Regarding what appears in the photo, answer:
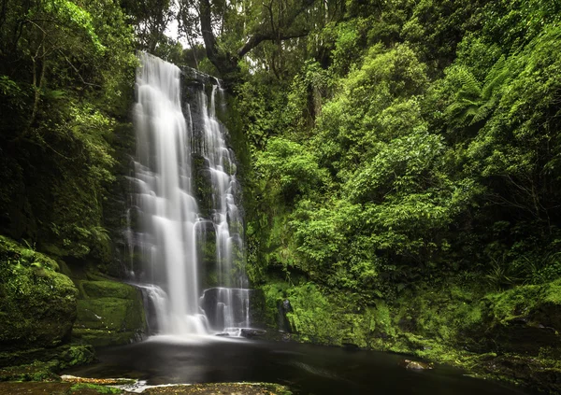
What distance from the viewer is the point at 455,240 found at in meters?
11.0

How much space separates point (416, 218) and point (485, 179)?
225cm

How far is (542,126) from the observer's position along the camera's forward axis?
24.2ft

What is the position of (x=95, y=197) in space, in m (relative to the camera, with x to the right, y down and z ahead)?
(-7.31, 0.00, 12.19)

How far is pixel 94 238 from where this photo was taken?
36.7ft

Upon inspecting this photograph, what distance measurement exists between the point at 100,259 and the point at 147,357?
15.7ft

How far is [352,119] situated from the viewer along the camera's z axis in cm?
1502

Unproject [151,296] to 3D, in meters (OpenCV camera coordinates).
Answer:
(-4.85, 3.74, 11.61)

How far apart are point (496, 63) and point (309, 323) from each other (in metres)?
12.0

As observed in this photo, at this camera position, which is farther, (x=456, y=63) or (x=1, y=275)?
(x=456, y=63)

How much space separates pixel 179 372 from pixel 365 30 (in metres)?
18.8

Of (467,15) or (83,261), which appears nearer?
(83,261)

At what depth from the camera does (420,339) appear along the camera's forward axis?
9.92m

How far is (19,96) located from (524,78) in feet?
40.5

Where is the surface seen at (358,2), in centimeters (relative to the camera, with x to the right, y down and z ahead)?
(469, -1174, 1850)

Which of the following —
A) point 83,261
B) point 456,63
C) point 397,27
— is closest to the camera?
point 83,261

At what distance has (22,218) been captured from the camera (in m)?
8.59

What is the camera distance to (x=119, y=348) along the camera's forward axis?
29.8 ft

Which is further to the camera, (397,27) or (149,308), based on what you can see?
(397,27)

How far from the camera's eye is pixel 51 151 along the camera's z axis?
9.23m

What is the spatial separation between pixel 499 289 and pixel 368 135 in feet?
25.8

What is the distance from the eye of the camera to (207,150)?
18.3 m

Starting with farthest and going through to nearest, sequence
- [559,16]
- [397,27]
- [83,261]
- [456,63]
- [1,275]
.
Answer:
1. [397,27]
2. [456,63]
3. [83,261]
4. [559,16]
5. [1,275]
